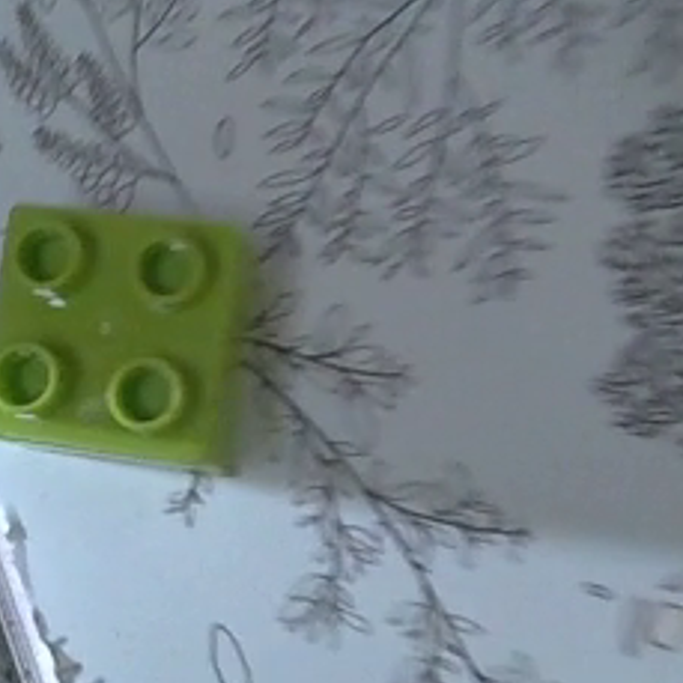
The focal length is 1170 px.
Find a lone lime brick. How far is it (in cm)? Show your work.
Location: (111, 338)
Endpoints: (101, 455), (136, 213)
Size in the image = sqrt((136 - 101)**2 + (455 - 213)**2) = 245 px
Physical size ~ 3.2 cm
Depth = focal length * physical size / size in the image = 1170 * 3.2 / 245 = 15.3 cm
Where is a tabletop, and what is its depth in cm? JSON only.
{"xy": [672, 1], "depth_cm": 16.4}
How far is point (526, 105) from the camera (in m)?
0.17
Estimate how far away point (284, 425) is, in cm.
16.4
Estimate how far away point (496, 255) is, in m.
0.16
